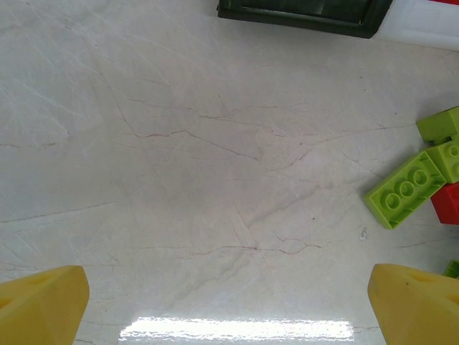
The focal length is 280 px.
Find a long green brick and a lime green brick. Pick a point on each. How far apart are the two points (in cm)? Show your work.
Long green brick: at (443, 154), depth ≈ 22.1 cm
Lime green brick: at (405, 190), depth ≈ 22.4 cm
Gap in the image plane ≈ 4.0 cm
Depth gap = 22.4 - 22.1 = 0.3 cm
Straight-line distance = √(gap in the image plane² + depth gap²) = √(4.0² + 0.3²) = 4.0 cm
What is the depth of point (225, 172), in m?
0.213
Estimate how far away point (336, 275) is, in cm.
21.7
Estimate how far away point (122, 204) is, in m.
0.201
